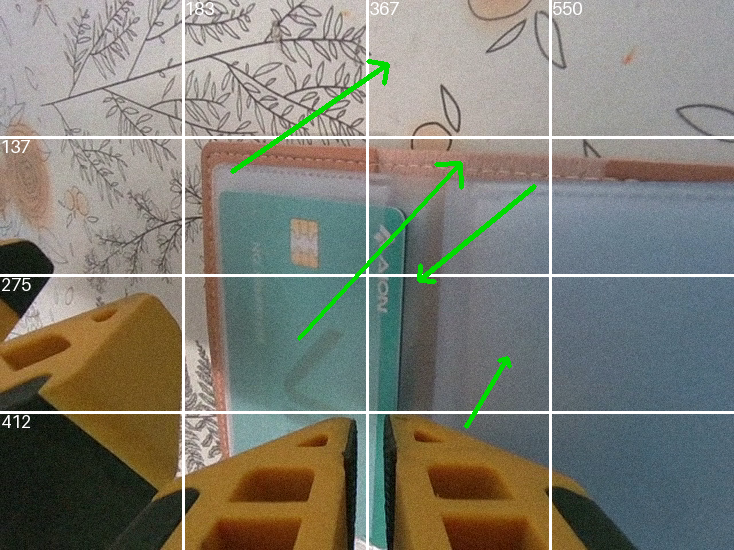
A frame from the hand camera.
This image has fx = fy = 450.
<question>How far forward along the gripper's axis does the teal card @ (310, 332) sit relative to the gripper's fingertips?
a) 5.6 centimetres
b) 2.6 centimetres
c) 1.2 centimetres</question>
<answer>b</answer>
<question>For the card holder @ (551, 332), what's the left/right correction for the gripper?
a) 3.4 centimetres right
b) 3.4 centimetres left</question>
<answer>a</answer>
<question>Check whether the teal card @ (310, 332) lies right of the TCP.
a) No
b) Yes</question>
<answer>a</answer>
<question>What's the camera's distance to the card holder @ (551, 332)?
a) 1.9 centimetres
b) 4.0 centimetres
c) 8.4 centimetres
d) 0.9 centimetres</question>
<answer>c</answer>
